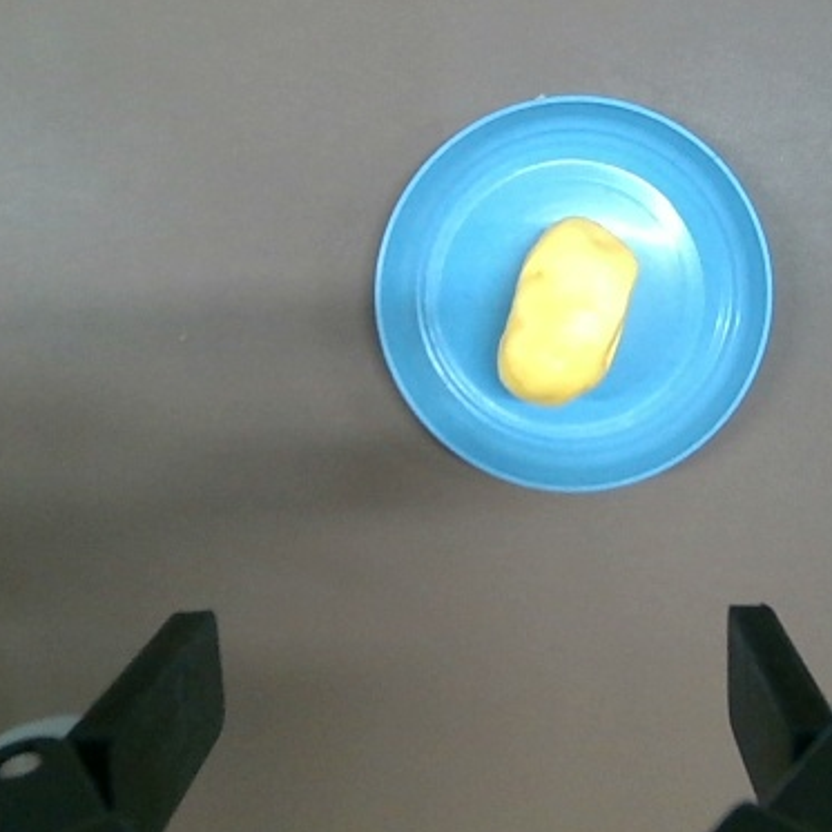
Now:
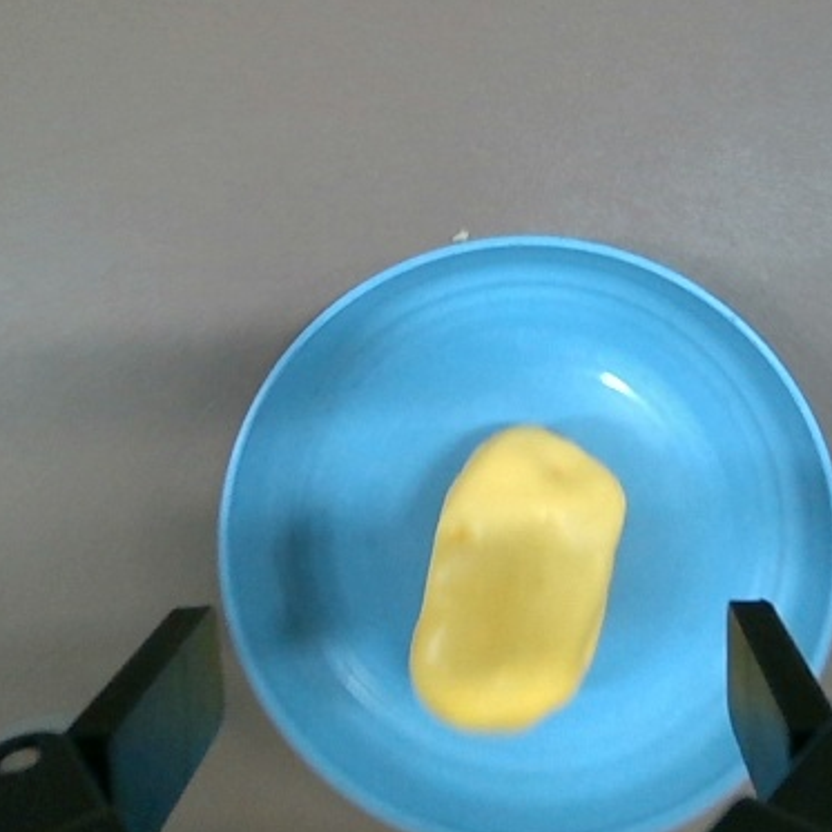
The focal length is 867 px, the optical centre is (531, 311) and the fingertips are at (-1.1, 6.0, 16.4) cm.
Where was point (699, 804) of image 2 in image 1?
[664, 468]
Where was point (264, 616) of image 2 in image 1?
[402, 336]
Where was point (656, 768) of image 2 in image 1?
[642, 449]
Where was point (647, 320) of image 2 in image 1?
[660, 160]
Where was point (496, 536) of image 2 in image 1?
[559, 276]
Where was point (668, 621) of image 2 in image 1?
[657, 357]
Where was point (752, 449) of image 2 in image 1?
[720, 247]
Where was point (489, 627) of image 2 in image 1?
[552, 331]
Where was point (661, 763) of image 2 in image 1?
[645, 446]
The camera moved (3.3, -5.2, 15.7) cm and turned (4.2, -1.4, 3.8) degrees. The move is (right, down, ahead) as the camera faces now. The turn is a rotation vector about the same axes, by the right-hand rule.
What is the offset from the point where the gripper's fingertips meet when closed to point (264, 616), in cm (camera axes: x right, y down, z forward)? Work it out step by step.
Same point in image 1: (402, 336)
Lens distortion: small
Corrected for the turn = (402, 336) rotated by (-4.2, 1.4, -3.8) degrees = (427, 407)
Disparity in y = 407 - 616 = -209 px
Pixels from centre = 407 - 311 = 96 px
Depth = (focal length * move down - pixels from centre * move ahead) / disparity = (867 * (-5.2) - 96 * 15.7) / (-209) = (-4508.4 - 1507.2) / (-209) = -6015.6 / (-209) = 28.8 cm
Right of the camera = (x - centre x) * depth / focal length = (264 - 531) * 28.8 / 867 = -8.9 cm
Down from the camera = (y - centre y) * depth / focal length = (616 - 311) * 28.8 / 867 = 10.1 cm
Offset = (right, down, depth) - fingertips = (-8.9, 10.1, 28.8) - (-1.1, 6.0, 16.4) = (-7.8, 4.1, 12.4) cm
If I closed now, would that point be between the fingertips? no
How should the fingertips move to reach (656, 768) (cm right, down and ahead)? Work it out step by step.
Same point in image 1: (642, 449)
Lens distortion: small
Corrected for the turn = (642, 449) rotated by (-4.2, 1.4, -3.8) degrees = (677, 507)
Disparity in y = 507 - 768 = -261 px
Pixels from centre = 507 - 311 = 196 px
Depth = (focal length * move down - pixels from centre * move ahead) / disparity = (867 * (-5.2) - 196 * 15.7) / (-261) = (-4508.4 - 3077.2) / (-261) = -7585.6 / (-261) = 29.1 cm
Right of the camera: about 4.3 cm
Down from the camera: about 15.5 cm
Offset = (right, down, depth) - fingertips = (4.3, 15.5, 29.1) - (-1.1, 6.0, 16.4) = (5.4, 9.5, 12.7) cm
If I closed now, would that point be between the fingertips? no
